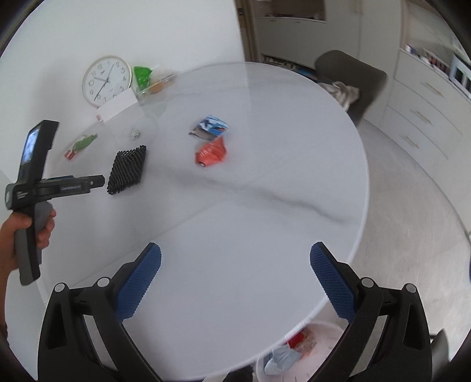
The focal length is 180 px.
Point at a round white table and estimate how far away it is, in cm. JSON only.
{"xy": [265, 205], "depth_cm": 29.1}
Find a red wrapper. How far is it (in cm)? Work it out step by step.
Location: (211, 152)
Edges: (206, 142), (214, 164)
Size in pixels = √((214 - 206)² + (164 - 142)²) = 23 px
Physical size ≈ 4.8 cm
Depth = focal length · physical size / size in pixels = 180 · 4.8 / 23 = 37.6 cm
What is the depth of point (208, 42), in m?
0.709
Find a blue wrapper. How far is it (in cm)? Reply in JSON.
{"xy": [211, 126], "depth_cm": 38.9}
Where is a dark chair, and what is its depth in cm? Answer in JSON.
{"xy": [350, 79], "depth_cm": 58.1}
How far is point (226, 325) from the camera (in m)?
0.199
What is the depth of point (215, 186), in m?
0.328
